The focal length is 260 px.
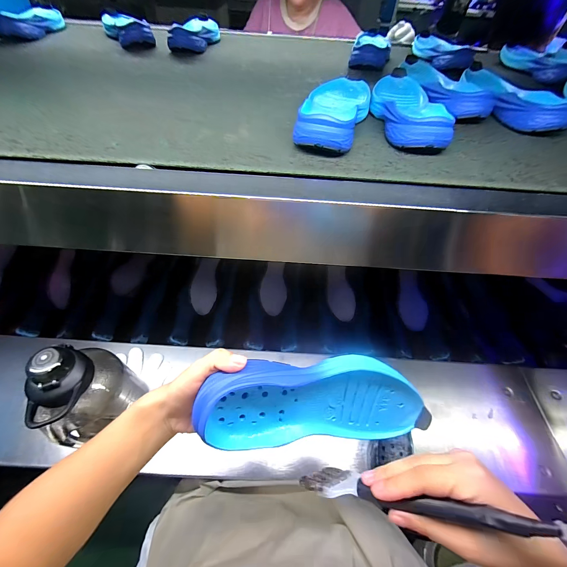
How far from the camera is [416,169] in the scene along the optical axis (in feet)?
1.067

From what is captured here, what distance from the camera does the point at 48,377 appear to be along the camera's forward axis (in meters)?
0.344

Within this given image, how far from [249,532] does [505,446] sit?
0.496 metres

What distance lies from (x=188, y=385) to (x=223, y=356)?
0.042m

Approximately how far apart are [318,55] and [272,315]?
25.05 inches

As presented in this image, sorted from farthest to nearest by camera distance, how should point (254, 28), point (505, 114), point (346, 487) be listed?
1. point (254, 28)
2. point (505, 114)
3. point (346, 487)

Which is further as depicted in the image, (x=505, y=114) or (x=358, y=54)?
(x=358, y=54)

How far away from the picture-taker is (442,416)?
526 mm

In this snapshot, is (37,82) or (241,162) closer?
(241,162)

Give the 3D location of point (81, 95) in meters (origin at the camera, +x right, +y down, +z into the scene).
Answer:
(-0.324, -0.302, 0.425)

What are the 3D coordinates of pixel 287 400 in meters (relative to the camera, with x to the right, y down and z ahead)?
(0.004, 0.116, 0.263)

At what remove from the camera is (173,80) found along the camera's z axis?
0.479 metres

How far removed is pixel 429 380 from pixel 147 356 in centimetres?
61.1

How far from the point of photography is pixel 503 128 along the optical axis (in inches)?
16.75

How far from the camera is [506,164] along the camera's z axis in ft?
1.132

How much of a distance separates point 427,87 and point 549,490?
29.18 inches

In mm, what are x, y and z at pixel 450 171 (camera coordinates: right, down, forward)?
(205, -138, 325)

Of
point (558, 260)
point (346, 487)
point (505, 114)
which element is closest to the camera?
point (346, 487)

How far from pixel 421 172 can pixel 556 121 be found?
25.3 cm

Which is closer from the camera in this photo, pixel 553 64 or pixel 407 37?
pixel 553 64

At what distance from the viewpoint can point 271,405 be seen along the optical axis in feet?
0.852

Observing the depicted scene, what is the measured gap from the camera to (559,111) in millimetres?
377

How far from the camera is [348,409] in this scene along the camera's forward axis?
28.8 centimetres
